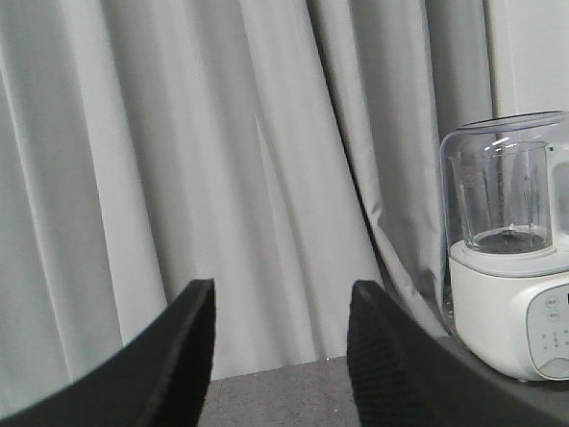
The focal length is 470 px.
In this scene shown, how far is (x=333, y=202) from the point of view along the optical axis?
79.6 centimetres

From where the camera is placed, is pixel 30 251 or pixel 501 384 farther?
pixel 30 251

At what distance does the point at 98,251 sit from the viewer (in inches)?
31.81

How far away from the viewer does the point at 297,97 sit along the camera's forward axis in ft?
2.48

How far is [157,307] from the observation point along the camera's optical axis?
816 millimetres

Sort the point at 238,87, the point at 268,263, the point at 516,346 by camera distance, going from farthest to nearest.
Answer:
1. the point at 268,263
2. the point at 238,87
3. the point at 516,346

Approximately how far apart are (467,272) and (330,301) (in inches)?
9.79

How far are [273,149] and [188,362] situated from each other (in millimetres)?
707

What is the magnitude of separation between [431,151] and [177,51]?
0.44m

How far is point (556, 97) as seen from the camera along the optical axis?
2.515 feet

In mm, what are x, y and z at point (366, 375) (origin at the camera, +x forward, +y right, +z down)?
(103, 17, 34)

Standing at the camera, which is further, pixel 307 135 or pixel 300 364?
pixel 300 364

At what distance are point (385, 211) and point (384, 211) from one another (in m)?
0.03

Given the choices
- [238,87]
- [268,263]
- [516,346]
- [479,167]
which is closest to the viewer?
[516,346]

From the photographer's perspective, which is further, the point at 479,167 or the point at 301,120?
the point at 301,120

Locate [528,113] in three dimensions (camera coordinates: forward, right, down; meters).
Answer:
(0.767, 0.388, -0.159)

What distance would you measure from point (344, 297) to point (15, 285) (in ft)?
1.82

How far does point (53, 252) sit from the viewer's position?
78.5 centimetres

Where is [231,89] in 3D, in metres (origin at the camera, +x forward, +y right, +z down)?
(0.754, -0.085, -0.197)

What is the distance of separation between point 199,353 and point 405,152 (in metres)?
0.76

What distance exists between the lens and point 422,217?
854 mm

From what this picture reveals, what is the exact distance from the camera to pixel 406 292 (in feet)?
2.79

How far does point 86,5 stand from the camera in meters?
0.72
